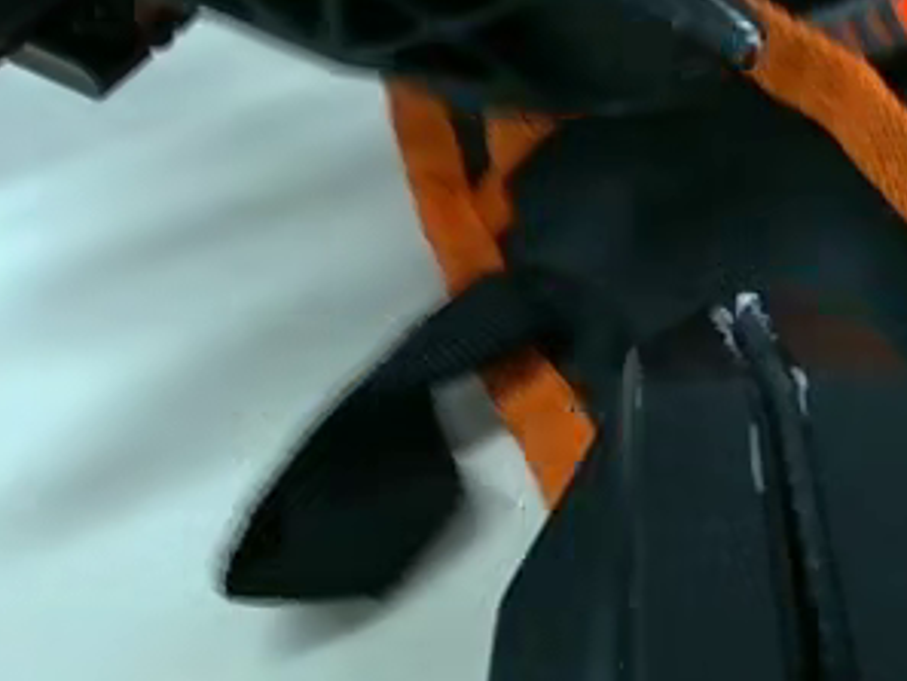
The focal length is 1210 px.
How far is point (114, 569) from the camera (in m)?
0.15
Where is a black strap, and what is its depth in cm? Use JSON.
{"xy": [367, 493], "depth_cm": 14.2}
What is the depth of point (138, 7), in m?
0.14
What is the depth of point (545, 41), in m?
0.12
